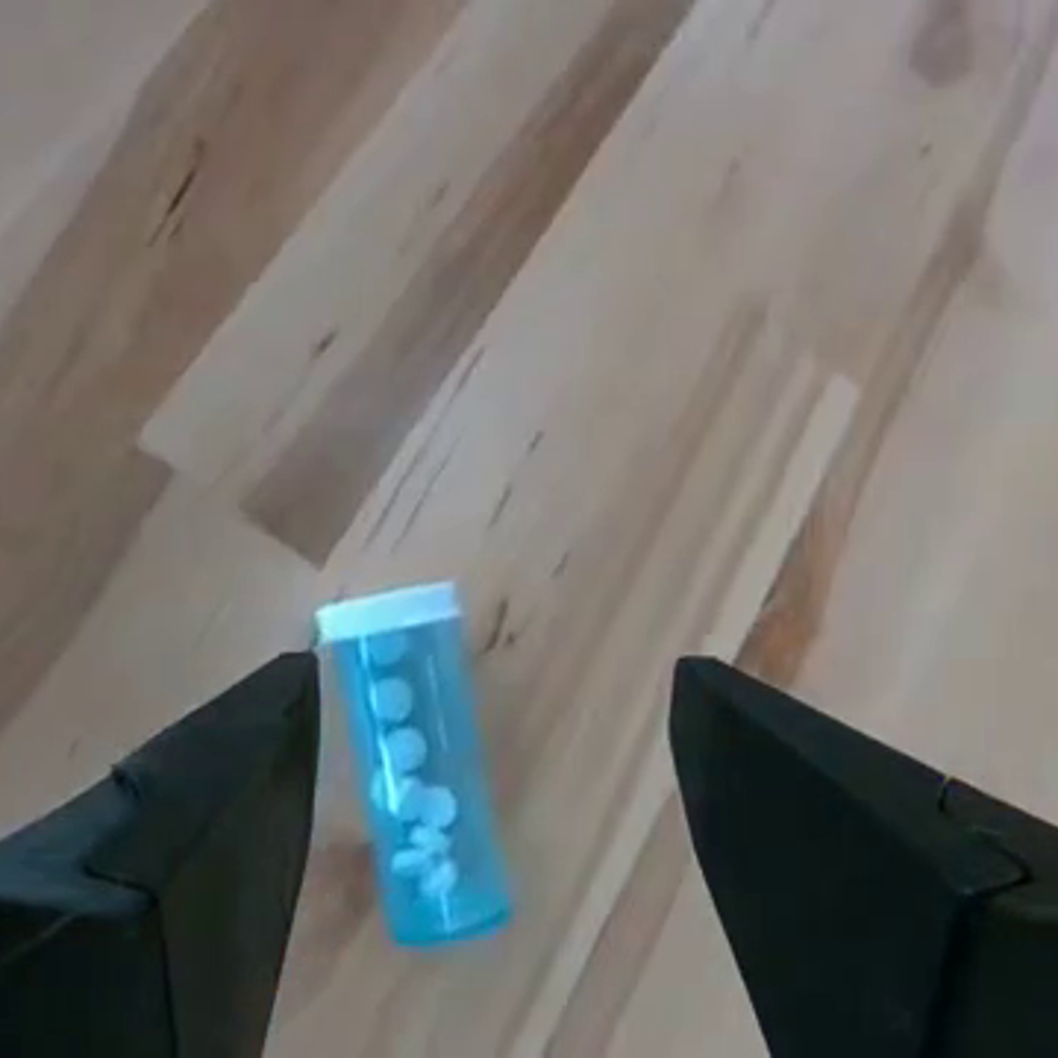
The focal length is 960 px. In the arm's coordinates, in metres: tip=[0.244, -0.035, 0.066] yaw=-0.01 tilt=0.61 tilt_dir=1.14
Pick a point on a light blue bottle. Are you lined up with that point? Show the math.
Light blue bottle: at (392, 633)
Spot straight below the gripper: (377, 714)
Offset right in the picture ≈ 0.003 m
Offset up in the picture ≈ 0.015 m
Picture right, in the arm's axes = (cos(yaw), sin(yaw)) = (cos(-0.01), sin(-0.01)) = (1.000, -0.010)
Picture up, in the arm's axes = (-sin(yaw), cos(yaw)) = (0.010, 1.000)
Move = offset right × picture right + offset up × picture up = 0.003 × (1.000, -0.010) + 0.015 × (0.010, 1.000) = (0.003, 0.015) m
Target = tip + move = (0.244, -0.035) + (0.003, 0.015) = (0.247, -0.020) m
Distance to move = √(0.003² + 0.015²) = 0.015 m
Lined up (within 0.02 m)? 0.015 < 0.02, so yes
